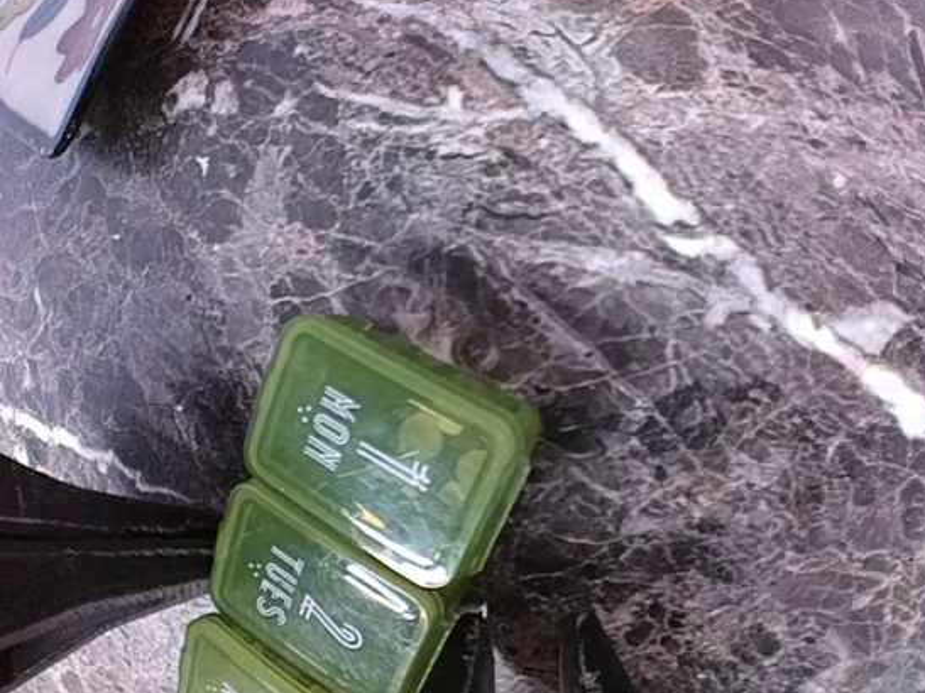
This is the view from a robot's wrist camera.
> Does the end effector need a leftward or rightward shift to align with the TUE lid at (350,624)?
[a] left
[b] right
a
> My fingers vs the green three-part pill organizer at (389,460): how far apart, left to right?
19 millimetres to the left
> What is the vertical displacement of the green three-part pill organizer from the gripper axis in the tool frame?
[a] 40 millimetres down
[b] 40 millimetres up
b
